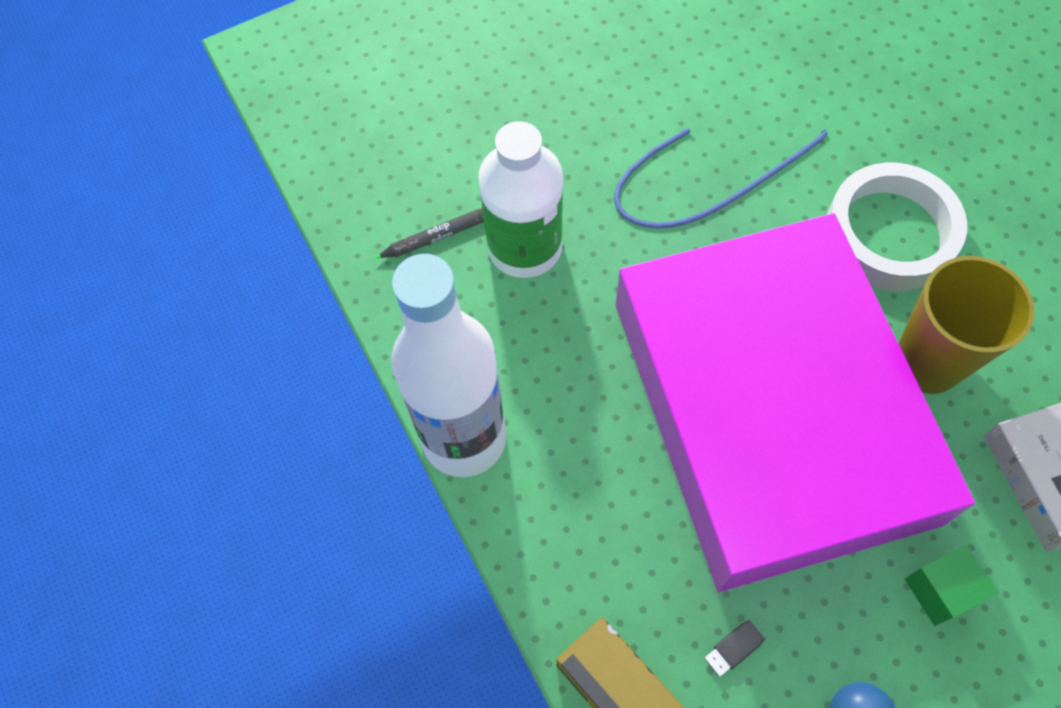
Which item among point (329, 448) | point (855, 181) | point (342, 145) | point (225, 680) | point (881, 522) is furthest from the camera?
point (329, 448)

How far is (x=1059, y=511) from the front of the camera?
63.5cm

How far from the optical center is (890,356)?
0.65m

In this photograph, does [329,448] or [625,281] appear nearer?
[625,281]

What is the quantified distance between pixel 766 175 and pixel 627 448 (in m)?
0.25

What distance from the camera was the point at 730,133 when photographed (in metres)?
0.80

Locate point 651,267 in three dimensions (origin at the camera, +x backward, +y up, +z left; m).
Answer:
(-0.682, 0.060, -0.084)

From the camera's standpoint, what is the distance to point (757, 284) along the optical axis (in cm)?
67.4

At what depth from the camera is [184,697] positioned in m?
1.36

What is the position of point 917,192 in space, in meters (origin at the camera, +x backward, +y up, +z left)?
(-0.757, 0.124, -0.298)

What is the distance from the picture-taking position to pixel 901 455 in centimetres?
62.2

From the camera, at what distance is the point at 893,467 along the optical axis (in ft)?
2.03

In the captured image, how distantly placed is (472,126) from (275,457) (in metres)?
0.84

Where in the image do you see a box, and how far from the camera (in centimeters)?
[785,402], 63.8 centimeters

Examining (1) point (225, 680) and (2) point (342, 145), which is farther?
(1) point (225, 680)

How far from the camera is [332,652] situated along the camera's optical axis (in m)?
1.38

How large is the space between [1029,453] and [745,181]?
0.29m

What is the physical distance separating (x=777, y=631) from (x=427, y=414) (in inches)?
10.62
